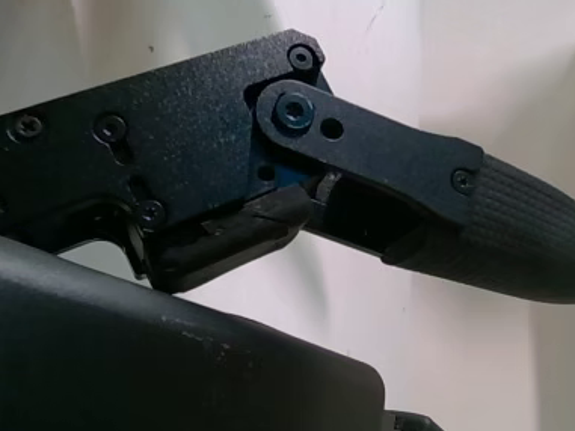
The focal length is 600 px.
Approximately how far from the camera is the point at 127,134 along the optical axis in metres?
0.085

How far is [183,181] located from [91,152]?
1.3 centimetres

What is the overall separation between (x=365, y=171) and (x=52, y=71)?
16.3 cm

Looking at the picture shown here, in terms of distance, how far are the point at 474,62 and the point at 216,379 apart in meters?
0.825

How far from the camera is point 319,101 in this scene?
0.303ft

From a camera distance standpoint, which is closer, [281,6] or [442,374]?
[281,6]

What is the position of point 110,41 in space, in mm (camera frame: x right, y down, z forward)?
(-70, -70, 245)

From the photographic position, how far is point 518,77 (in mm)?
784

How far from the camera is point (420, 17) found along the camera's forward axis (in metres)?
0.758

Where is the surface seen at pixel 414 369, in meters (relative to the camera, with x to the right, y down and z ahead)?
(0.129, 0.157, 0.591)

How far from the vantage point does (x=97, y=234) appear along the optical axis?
91 millimetres

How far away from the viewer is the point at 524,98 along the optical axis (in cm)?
77.1

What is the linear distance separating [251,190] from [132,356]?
0.034 metres

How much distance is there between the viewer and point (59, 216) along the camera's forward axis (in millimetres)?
82

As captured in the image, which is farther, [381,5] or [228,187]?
[381,5]

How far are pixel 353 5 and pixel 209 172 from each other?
474mm

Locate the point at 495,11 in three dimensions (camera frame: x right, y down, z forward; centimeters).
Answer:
(29.8, -29.3, 83.0)

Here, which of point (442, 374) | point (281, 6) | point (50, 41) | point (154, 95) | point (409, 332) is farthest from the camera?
point (442, 374)

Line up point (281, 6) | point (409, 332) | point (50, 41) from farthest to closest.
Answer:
1. point (409, 332)
2. point (281, 6)
3. point (50, 41)

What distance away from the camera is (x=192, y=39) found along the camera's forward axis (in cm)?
29.6

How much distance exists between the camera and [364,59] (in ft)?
1.762

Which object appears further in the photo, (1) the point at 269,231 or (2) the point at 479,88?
(2) the point at 479,88

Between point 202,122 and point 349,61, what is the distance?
42.9 cm
